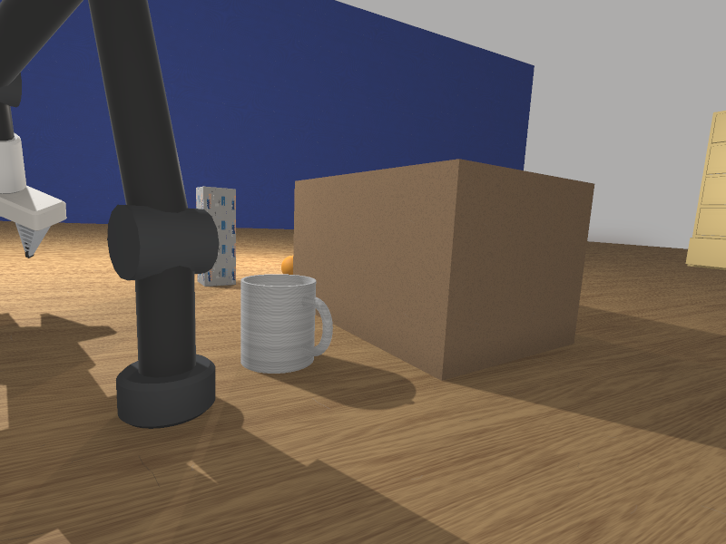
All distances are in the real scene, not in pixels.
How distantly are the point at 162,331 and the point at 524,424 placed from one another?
29.3 centimetres

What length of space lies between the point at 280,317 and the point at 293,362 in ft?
0.165

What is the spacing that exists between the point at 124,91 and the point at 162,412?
9.28 inches

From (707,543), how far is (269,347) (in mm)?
336

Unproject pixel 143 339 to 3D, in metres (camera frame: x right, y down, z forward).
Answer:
(-0.163, 0.050, 0.280)

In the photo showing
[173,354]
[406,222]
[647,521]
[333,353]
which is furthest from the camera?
[333,353]

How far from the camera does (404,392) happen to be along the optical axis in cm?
35.6

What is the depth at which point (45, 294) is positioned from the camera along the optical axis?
67.4cm

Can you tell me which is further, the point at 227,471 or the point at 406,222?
the point at 406,222

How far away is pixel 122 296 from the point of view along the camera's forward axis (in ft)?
2.256

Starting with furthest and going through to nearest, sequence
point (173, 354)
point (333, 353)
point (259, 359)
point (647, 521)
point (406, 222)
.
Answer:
point (333, 353) > point (406, 222) > point (259, 359) > point (173, 354) > point (647, 521)

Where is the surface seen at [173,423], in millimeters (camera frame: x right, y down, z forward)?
(-140, 112, 279)

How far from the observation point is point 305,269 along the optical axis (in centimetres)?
64.4

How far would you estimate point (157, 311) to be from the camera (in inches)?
10.89

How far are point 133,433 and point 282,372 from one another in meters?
0.142

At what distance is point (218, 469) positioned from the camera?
0.778ft

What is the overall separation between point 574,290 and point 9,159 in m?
0.766

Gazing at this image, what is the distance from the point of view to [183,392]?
279 mm

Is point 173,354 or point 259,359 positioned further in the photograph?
point 259,359

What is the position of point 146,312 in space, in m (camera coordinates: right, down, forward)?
(-0.159, 0.030, 0.277)

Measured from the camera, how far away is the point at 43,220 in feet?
1.700

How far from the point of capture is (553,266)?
47.1 centimetres

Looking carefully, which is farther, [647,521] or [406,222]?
[406,222]
